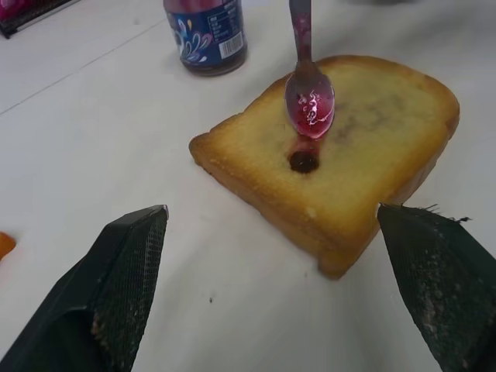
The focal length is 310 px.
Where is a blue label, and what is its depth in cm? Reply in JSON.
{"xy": [209, 36], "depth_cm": 22.0}
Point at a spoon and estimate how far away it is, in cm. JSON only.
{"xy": [308, 93], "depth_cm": 15.8}
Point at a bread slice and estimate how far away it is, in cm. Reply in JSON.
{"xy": [393, 127], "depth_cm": 16.0}
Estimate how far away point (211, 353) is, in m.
0.125
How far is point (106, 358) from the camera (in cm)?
6.2
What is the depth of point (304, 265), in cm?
14.3
